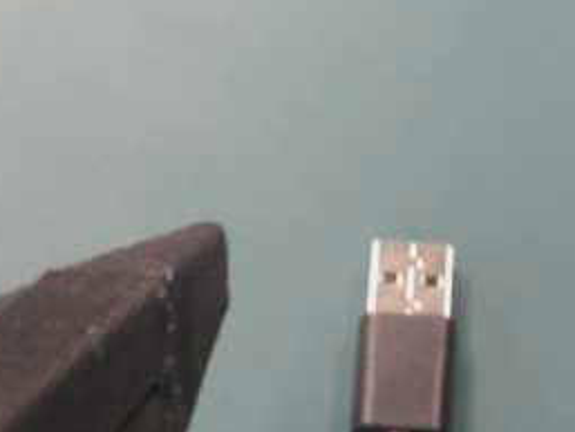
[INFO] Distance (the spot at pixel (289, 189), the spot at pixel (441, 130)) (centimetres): 2
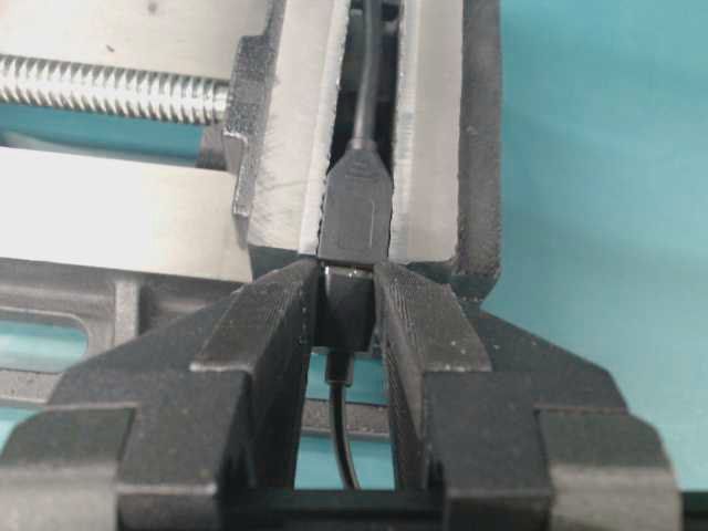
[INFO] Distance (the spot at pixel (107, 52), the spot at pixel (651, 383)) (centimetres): 22
